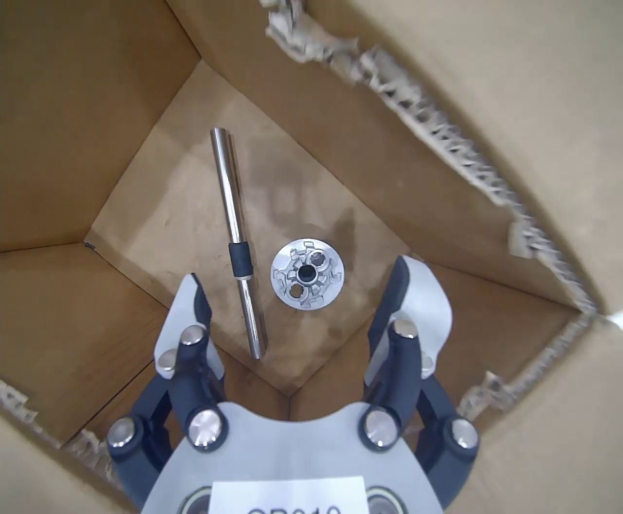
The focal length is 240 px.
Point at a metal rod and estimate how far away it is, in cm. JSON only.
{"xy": [233, 213], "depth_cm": 22.2}
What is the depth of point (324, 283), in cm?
19.6
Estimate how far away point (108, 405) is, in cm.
14.4
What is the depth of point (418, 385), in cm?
7.1
